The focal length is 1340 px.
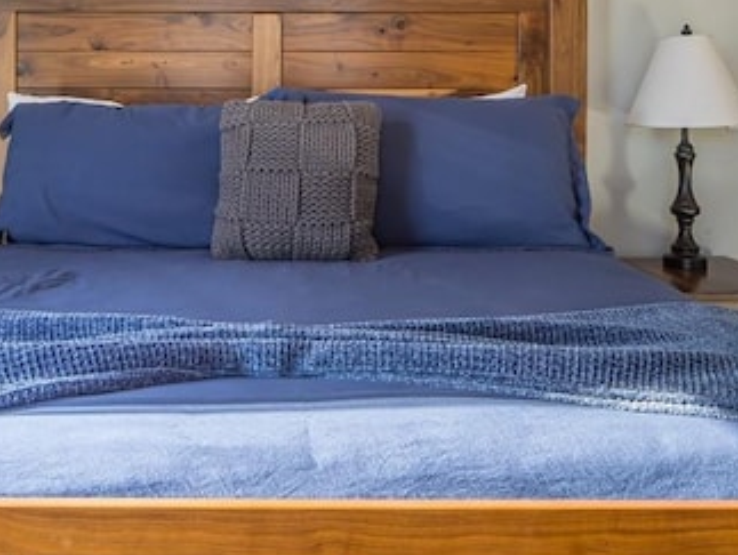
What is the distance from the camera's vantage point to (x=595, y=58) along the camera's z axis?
3.57 m

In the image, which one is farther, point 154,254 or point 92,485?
point 154,254

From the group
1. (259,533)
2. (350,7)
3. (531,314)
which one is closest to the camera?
(259,533)

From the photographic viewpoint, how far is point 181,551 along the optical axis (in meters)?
1.36

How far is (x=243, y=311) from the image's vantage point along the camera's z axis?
80.4 inches

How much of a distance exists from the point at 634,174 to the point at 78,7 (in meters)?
1.53

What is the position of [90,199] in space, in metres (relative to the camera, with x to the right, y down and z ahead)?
(-0.61, -0.17, 2.90)

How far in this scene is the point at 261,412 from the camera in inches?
59.5

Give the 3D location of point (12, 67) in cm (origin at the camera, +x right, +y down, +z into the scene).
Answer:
(-93, -55, 343)

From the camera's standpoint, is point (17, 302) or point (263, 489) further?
point (17, 302)

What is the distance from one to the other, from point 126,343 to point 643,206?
7.42 feet

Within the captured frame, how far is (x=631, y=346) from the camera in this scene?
5.75ft

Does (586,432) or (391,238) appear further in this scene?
(391,238)

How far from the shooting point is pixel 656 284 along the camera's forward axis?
7.96ft

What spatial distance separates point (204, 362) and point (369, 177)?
4.10ft

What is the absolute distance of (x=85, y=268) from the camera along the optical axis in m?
2.53

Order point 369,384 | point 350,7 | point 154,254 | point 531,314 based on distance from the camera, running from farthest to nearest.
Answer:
1. point 350,7
2. point 154,254
3. point 531,314
4. point 369,384

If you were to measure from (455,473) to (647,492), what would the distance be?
0.21 metres

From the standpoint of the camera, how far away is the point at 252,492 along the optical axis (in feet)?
4.69

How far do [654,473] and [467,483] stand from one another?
20cm

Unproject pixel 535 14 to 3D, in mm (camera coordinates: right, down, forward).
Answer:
(431, -682, 3495)

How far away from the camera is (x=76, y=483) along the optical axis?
142 cm

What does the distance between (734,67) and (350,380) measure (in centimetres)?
232
